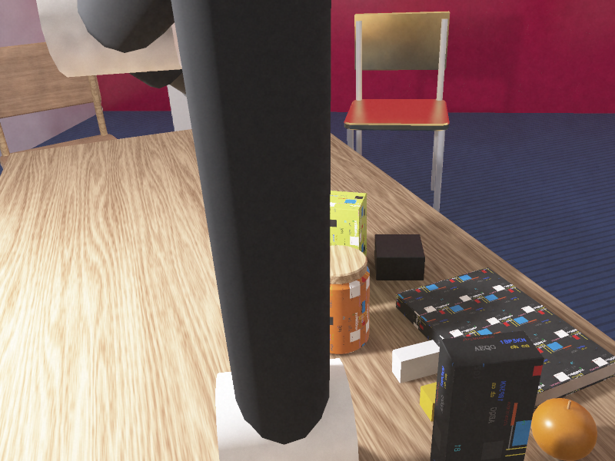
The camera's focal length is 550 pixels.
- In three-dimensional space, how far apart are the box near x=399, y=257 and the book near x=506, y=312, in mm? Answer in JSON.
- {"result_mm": 187}
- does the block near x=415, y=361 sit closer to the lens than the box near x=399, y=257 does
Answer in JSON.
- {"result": true}
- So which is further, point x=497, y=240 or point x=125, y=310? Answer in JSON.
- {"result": "point x=497, y=240"}
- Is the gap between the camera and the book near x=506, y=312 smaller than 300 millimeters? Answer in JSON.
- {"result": false}
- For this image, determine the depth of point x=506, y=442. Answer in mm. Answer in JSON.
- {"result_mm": 503}
